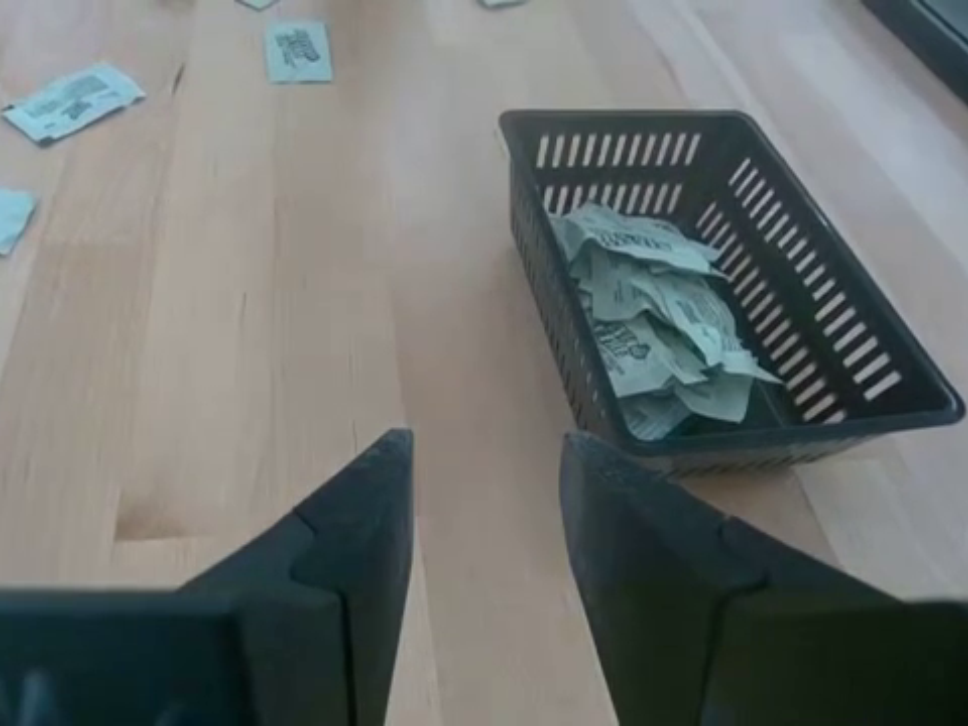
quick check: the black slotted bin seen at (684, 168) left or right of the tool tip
From what I can see, right.
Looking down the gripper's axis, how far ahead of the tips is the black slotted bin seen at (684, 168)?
About 20.6 centimetres.
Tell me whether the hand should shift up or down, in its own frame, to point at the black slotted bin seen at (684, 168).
You'd move up.
